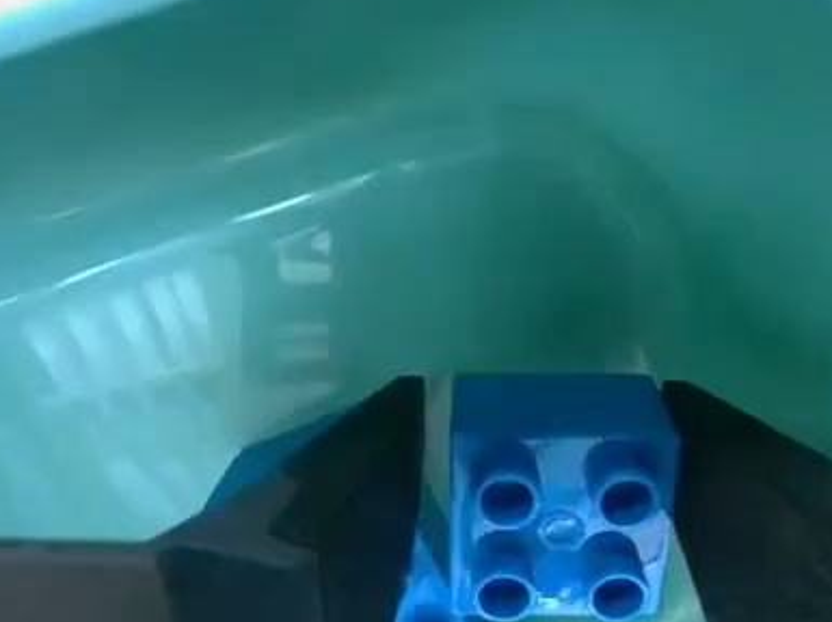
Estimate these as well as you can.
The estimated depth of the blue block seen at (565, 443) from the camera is 9 centimeters.
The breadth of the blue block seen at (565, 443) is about 3 centimeters.
